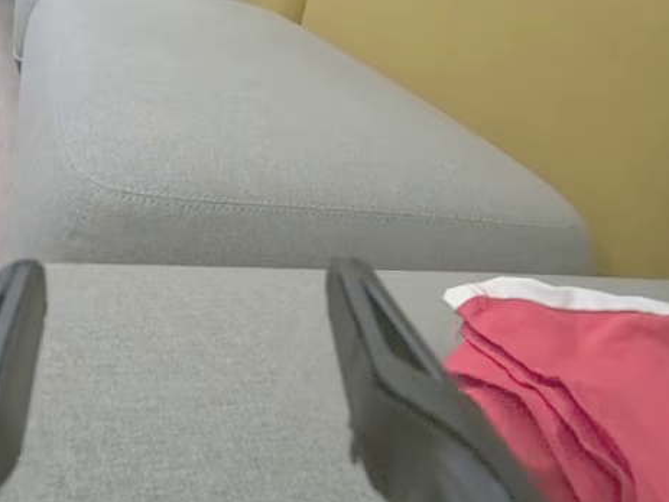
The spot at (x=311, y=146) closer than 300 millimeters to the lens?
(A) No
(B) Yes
A
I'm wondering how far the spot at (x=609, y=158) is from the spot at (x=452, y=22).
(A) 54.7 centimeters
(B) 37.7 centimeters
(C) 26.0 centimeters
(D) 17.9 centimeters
B
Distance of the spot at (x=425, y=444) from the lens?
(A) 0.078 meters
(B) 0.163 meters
A
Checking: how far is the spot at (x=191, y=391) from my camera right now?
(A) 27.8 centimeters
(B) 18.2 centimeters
A
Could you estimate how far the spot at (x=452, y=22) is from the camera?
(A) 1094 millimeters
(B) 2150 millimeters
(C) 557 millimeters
A
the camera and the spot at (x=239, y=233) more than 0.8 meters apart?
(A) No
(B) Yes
A
